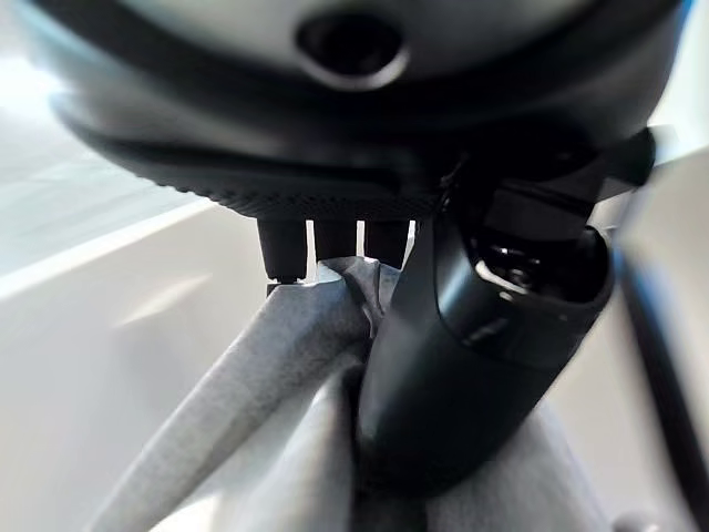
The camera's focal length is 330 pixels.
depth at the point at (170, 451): 7.6cm
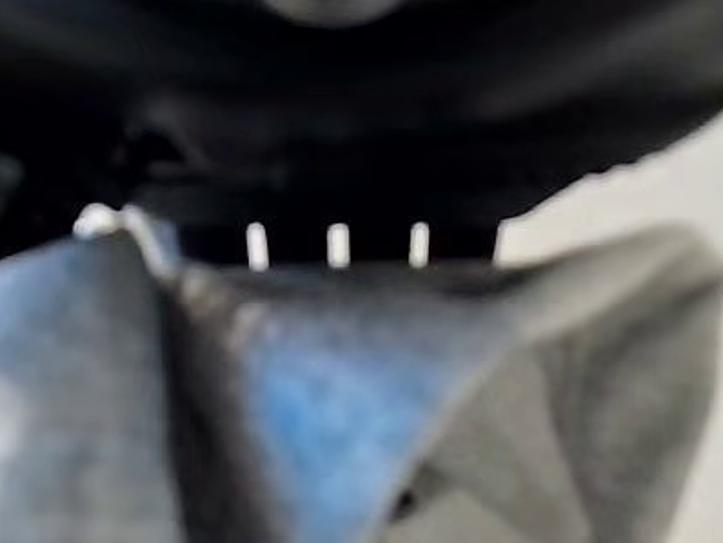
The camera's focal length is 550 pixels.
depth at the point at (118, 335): 7.4cm
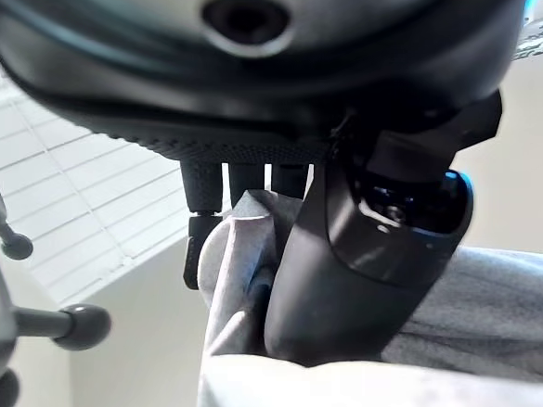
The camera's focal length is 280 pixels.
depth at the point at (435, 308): 8.0cm
